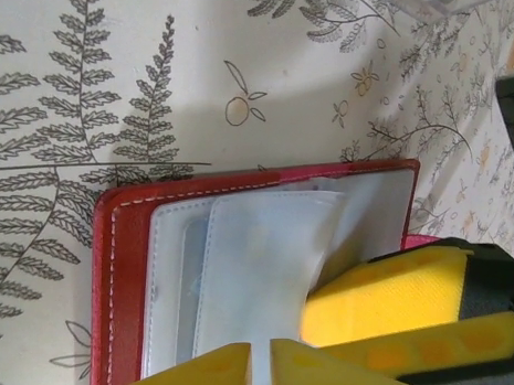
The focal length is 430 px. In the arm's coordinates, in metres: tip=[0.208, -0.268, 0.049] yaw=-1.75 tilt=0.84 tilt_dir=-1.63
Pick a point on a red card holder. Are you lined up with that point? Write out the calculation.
Red card holder: at (125, 209)
Going straight down, the gripper lands at: (172, 307)
Gap right in the image: about -0.010 m
Gap up in the image: about 0.032 m
Image right, in the arm's axes = (cos(yaw), sin(yaw)) = (cos(-1.75), sin(-1.75)) = (-0.178, -0.984)
Image up, in the arm's axes = (-sin(yaw), cos(yaw)) = (0.984, -0.178)
Move = gap right * image right + gap up * image up = -0.010 * (-0.178, -0.984) + 0.032 * (0.984, -0.178) = (0.033, 0.004) m
Target = tip + move = (0.208, -0.268) + (0.033, 0.004) = (0.241, -0.264) m
Length of the move = sqrt(0.033^2 + 0.004^2) = 0.033 m
Lined up (within 0.02 m)? 0.033 >= 0.02, so no
